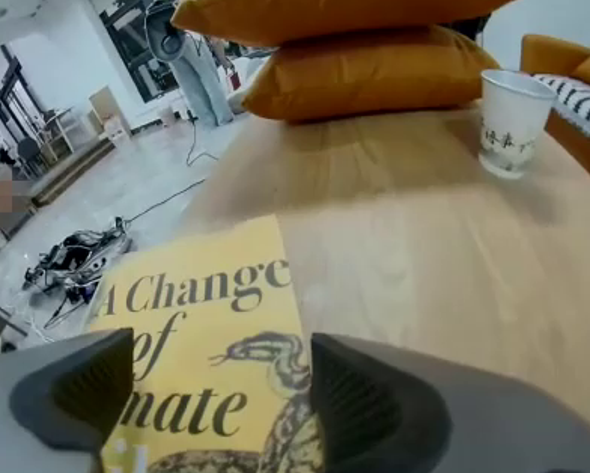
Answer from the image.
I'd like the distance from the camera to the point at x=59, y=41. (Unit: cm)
approximately 161.8 cm
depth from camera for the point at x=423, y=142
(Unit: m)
approximately 0.263 m
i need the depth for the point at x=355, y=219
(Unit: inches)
approximately 7.4 in
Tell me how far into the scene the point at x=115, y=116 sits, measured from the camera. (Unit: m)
approximately 2.617 m
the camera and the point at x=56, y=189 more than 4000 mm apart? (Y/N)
N
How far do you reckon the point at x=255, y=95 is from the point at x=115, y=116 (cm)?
approximately 400.6 cm
